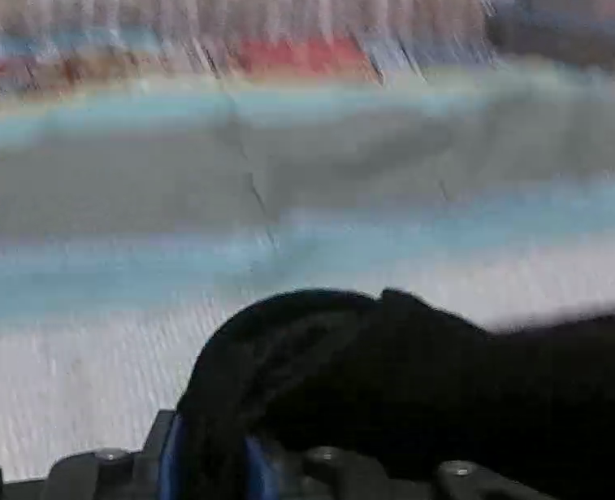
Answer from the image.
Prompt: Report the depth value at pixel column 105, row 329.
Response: 0.475 m.

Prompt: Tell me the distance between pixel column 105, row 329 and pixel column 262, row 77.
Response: 0.483 m.

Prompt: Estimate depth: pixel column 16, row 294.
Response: 0.501 m.

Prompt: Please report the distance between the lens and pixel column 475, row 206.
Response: 0.661 m.

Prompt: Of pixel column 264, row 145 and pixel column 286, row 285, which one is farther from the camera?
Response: Pixel column 264, row 145.

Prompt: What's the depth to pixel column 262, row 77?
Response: 0.832 m.

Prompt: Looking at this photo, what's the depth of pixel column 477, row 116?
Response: 0.758 m.

